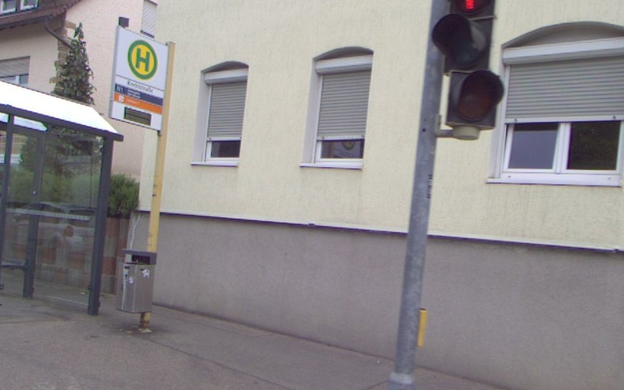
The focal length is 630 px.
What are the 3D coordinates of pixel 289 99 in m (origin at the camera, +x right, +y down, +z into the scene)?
(-0.29, -1.23, 8.65)

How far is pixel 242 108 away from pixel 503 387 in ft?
17.5

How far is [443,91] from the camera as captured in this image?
344 centimetres

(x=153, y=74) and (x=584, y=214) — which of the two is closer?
(x=584, y=214)

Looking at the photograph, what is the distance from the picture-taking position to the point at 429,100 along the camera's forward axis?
133 inches

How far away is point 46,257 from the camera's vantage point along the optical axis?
11.5 m

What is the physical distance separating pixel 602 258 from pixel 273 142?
4.52 meters

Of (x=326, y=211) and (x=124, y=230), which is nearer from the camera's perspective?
(x=326, y=211)

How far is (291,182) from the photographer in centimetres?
846

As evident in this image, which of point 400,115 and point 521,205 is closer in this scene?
point 521,205

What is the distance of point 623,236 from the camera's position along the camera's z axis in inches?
231

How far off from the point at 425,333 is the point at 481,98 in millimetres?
1252

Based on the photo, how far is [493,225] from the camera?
6.66m

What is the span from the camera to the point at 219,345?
284 inches

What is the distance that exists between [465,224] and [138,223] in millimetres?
5622

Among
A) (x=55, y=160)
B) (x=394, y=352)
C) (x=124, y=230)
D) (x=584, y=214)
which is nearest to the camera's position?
(x=584, y=214)

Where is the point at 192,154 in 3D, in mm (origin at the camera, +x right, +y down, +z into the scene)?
(-1818, -579, 9719)

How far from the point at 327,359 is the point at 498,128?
4453 mm

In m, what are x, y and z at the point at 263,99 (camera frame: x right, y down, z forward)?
(-0.68, -1.26, 8.94)

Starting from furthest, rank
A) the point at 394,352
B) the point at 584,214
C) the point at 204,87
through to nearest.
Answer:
the point at 204,87 > the point at 394,352 > the point at 584,214

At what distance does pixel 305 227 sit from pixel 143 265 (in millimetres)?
2068

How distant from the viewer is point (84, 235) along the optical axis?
1107cm

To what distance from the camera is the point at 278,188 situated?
8.58 m
